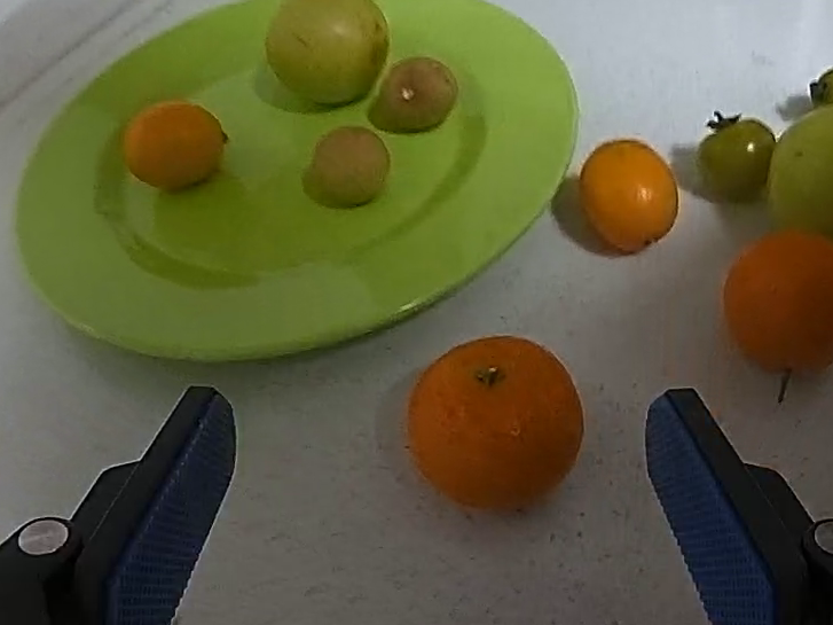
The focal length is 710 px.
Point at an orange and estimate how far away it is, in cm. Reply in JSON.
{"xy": [494, 421], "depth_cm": 14.8}
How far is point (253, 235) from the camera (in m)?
0.237
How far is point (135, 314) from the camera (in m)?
0.199
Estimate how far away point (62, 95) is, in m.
0.336
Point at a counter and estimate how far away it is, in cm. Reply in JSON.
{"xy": [677, 8], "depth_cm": 33.7}
